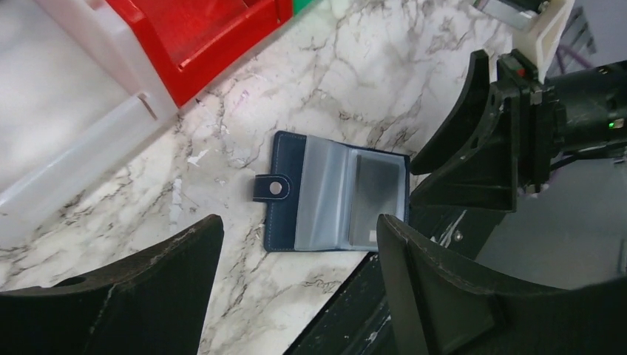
Input: Compute the depth difference, the surface at (390, 46) minus the surface at (182, 271). Measure in centimeters.
Output: approx. 24.8 centimetres
Input: In the actual world, the surface at (182, 271) is how far from the surface at (117, 286)? Measure in centimeters.
Output: approx. 3.2 centimetres
Input: Which object, the surface at (482, 202) or the surface at (589, 80), has more distance to the camera?
Output: the surface at (482, 202)
Input: Estimate the true distance between the surface at (589, 80) and the surface at (390, 46). Measure in centimeters.
Output: approx. 18.8 centimetres
Input: In the actual world, the surface at (122, 154) is how far from the surface at (139, 199)? Measure in centimeters.
Output: approx. 4.2 centimetres
